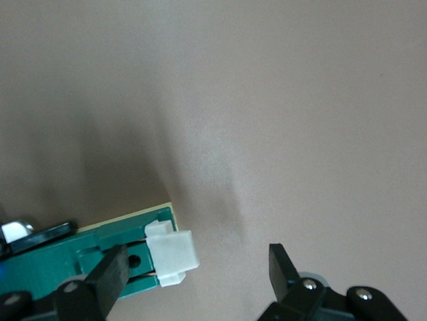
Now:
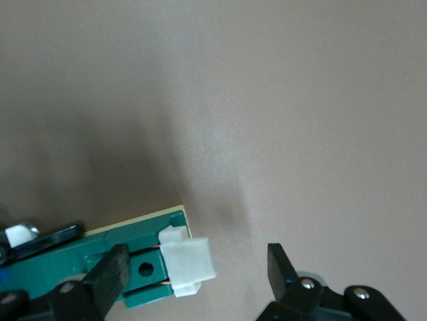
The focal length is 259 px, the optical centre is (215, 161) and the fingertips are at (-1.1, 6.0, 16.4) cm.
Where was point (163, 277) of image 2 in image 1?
[150, 269]
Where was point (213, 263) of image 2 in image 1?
[196, 254]
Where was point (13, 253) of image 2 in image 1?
[9, 248]
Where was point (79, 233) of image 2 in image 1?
[72, 229]
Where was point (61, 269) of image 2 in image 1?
[54, 263]
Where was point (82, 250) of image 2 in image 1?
[74, 245]
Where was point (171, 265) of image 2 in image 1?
[156, 256]
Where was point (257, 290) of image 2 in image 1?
[244, 283]
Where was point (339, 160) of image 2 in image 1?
[323, 159]
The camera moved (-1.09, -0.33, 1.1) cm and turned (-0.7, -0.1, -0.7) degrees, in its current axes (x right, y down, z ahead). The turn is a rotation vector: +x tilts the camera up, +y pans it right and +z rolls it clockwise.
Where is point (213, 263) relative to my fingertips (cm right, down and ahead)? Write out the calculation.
Match in image 1: (196, 254)
Lens distortion: small
Corrected for the turn = (196, 254) rotated by (0.7, 0.1, 0.7) degrees = (195, 250)
Parallax in x = 195 - 213 = -18 px
Pixels from centre = 195 - 215 = -20 px
Depth = (focal length * move right - pixels from centre * move ahead) / parallax = (259 * (-1.09) - (-20) * 1.1) / (-18) = (-282.31 - (-22)) / (-18) = -260.31 / (-18) = 14.5 cm
Right of the camera = (x - centre x) * depth / focal length = (213 - 215) * 14.5 / 259 = -0.1 cm
Down from the camera = (y - centre y) * depth / focal length = (263 - 161) * 14.5 / 259 = 5.7 cm
From the fingertips = (right, down, depth) - fingertips = (-0.1, 5.7, 14.5) - (-1.1, 6.0, 16.4) = (1.0, -0.3, -1.9) cm
Would closing now pinch that exact spot? yes
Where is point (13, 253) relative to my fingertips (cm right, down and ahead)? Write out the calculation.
Match in image 1: (9, 248)
Lens distortion: small
Corrected for the turn = (9, 248) rotated by (0.7, 0.1, 0.7) degrees = (10, 242)
Parallax in y = 242 - 253 = -11 px
Pixels from centre = 242 - 161 = 81 px
Depth = (focal length * move down - pixels from centre * move ahead) / parallax = (259 * (-0.33) - 81 * 1.1) / (-11) = (-85.47 - 89.1) / (-11) = -174.57 / (-11) = 15.9 cm
Right of the camera = (x - centre x) * depth / focal length = (13 - 215) * 15.9 / 259 = -12.4 cm
Down from the camera = (y - centre y) * depth / focal length = (253 - 161) * 15.9 / 259 = 5.6 cm
From the fingertips = (right, down, depth) - fingertips = (-12.4, 5.6, 15.9) - (-1.1, 6.0, 16.4) = (-11.3, -0.4, -0.5) cm
Would closing now pinch that exact spot? no
